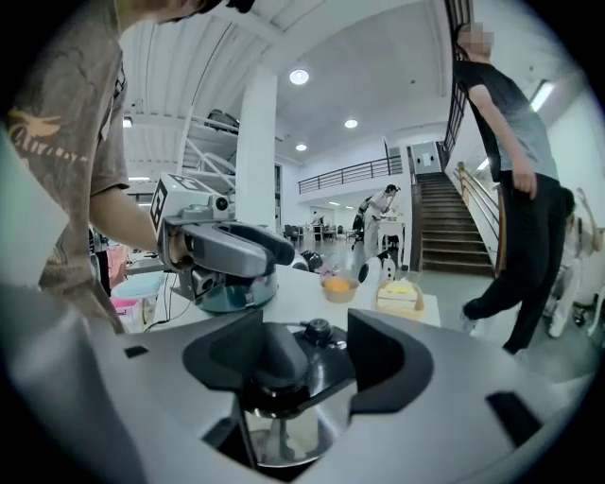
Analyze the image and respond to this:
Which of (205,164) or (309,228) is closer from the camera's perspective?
(205,164)

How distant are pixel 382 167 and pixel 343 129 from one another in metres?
2.43

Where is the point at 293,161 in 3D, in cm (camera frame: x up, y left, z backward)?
(438.2, 50.2, -738.9)

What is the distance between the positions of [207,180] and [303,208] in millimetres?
6908

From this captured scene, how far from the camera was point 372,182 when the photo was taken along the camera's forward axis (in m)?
5.56

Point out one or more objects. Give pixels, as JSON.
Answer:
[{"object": "handle", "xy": [272, 364]}]

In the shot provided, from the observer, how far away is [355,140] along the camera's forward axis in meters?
5.83

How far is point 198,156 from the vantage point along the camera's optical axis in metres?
1.30

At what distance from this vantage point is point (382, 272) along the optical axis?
3.393 ft

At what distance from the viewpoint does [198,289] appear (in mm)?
144

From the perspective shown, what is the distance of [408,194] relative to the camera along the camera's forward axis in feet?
5.88

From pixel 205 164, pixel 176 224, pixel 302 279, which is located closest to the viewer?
pixel 176 224

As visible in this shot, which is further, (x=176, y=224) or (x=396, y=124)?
(x=396, y=124)

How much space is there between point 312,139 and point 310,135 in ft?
0.93

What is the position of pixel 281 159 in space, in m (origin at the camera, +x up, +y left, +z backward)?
(4.315, 1.144, -7.043)

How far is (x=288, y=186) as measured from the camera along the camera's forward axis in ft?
24.02

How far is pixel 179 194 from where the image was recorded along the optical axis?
129mm

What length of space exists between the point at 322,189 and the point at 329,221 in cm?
172.6
